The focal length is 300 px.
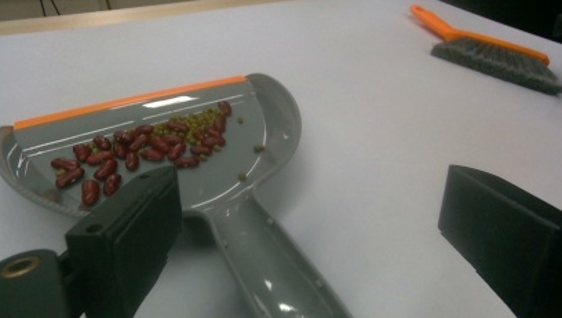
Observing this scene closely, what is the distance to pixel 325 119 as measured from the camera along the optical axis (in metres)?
0.251

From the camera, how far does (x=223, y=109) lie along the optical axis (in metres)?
0.230

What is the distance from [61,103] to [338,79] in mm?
242

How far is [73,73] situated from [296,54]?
215 mm

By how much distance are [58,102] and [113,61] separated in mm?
71

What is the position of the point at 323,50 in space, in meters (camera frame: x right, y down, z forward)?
(0.049, -0.126, 0.346)

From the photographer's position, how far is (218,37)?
13.33 inches

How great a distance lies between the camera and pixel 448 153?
23.7 cm

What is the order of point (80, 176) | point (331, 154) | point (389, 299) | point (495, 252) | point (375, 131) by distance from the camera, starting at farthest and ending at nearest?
point (375, 131), point (331, 154), point (80, 176), point (389, 299), point (495, 252)

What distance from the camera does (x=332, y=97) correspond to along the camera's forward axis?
0.911 ft

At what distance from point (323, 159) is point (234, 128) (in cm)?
6.8

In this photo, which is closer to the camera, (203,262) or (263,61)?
(203,262)

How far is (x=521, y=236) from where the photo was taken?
2.52 inches

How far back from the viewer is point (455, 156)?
235 millimetres

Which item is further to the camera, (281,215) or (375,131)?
(375,131)

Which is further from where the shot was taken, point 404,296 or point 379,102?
point 379,102

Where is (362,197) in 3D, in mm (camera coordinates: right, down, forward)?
(53, 25, 195)

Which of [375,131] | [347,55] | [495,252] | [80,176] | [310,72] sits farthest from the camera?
[347,55]

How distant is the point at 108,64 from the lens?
10.86 inches

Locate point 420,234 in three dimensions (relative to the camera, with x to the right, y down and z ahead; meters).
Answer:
(0.084, 0.046, 0.179)

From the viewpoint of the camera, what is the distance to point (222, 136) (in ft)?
0.695

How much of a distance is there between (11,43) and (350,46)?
13.86 inches

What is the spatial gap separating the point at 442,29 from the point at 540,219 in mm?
439
